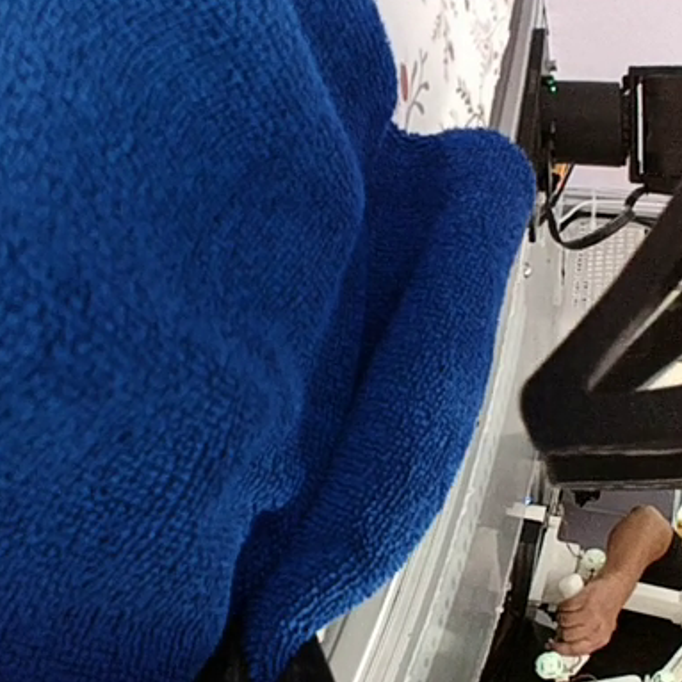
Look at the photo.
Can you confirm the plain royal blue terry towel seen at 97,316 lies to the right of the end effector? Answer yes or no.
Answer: No.
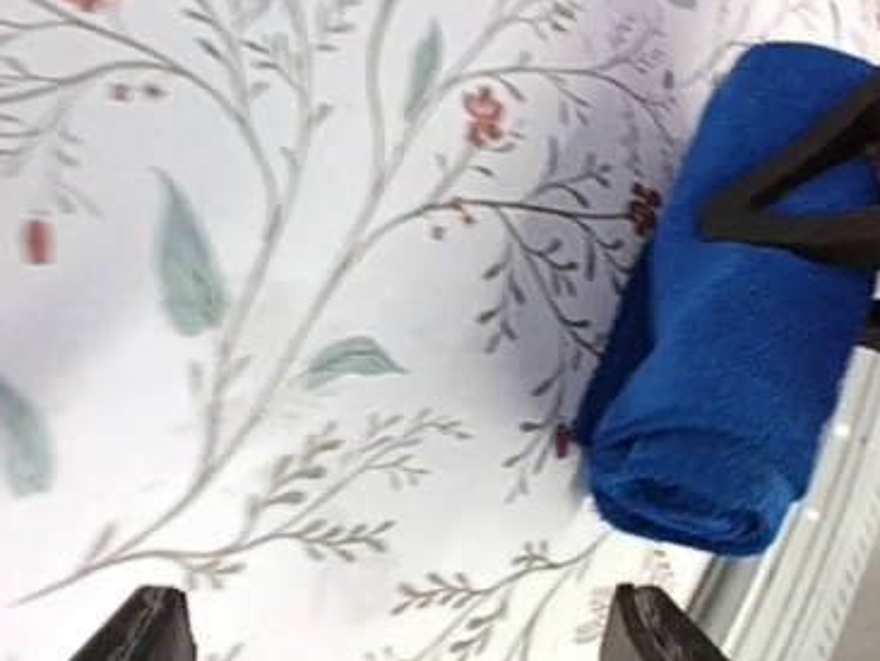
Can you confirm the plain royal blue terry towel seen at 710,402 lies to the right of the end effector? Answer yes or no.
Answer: Yes.
